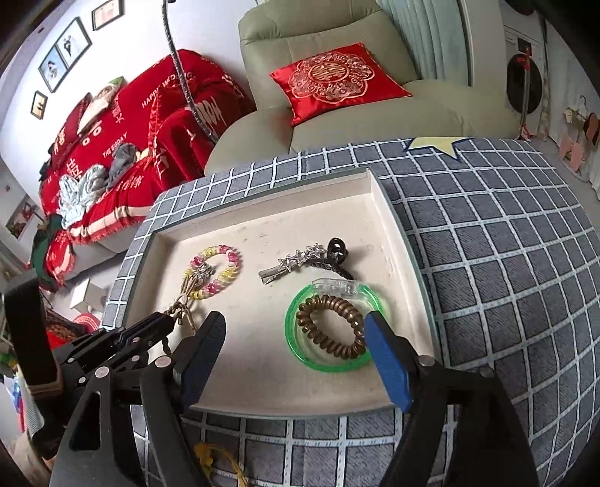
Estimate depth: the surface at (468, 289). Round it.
About 15 cm.
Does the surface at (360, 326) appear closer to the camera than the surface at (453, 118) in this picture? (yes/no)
Yes.
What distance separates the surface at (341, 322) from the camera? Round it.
About 17 cm.
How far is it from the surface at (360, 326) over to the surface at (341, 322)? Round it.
About 2 cm.
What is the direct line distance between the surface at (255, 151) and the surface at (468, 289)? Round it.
About 54 cm.
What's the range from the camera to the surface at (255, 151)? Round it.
About 54 cm.
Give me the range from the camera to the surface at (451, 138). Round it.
About 26 cm.
